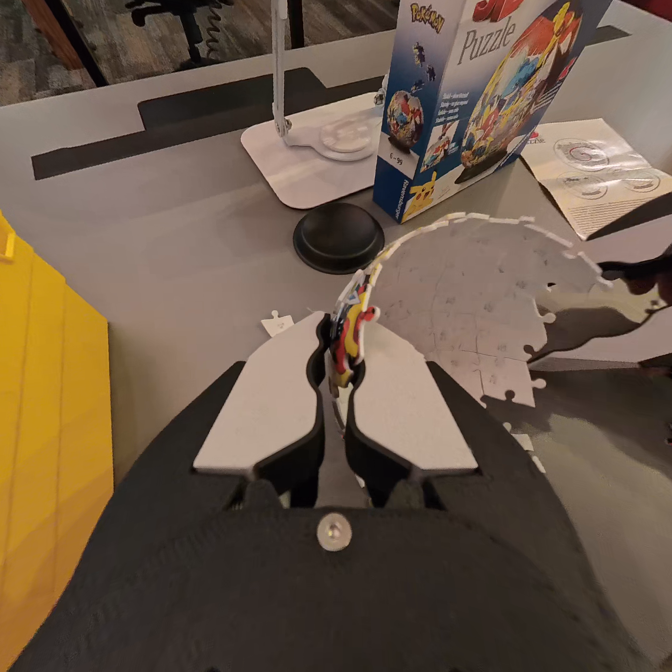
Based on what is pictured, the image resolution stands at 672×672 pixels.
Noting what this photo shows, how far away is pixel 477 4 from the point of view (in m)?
0.160

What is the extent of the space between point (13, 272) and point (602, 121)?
25.02 inches

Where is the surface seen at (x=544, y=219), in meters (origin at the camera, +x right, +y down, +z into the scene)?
(0.222, -0.124, 0.300)

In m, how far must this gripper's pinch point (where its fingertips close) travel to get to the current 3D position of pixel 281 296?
0.124

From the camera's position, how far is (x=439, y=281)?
15.5 centimetres

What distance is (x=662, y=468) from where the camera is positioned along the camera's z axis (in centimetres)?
19.5

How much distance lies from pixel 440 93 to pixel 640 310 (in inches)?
9.94

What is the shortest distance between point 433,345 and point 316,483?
0.392ft

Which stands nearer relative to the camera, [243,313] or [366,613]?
[366,613]

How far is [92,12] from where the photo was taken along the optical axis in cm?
213.7

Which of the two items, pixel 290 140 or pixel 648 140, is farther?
pixel 648 140

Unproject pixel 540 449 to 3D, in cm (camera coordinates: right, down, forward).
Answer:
(14.5, 8.1, 19.9)

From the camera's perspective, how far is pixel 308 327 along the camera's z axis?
0.365ft

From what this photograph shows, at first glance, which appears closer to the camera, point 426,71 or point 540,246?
point 540,246

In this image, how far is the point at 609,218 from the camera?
0.988 ft

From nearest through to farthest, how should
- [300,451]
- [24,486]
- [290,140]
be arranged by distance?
[300,451] → [24,486] → [290,140]

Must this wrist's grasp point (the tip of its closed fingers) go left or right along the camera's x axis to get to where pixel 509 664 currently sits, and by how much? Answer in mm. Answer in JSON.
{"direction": "right", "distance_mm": 22}

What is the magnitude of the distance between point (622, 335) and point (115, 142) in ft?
1.772

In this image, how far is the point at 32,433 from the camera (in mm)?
136

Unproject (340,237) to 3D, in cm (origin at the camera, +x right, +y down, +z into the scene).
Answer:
(0.5, -9.4, 26.9)

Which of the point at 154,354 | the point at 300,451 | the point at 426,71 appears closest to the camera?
the point at 300,451

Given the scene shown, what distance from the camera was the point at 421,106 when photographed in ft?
0.674

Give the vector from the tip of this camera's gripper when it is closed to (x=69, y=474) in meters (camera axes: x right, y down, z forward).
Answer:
(-0.143, 0.084, 0.008)

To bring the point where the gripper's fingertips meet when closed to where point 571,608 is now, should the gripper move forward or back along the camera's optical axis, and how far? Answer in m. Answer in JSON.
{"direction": "back", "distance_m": 0.099}

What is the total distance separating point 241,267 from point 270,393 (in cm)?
21.5

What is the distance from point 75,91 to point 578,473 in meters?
2.718

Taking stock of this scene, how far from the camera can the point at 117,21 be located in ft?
6.822
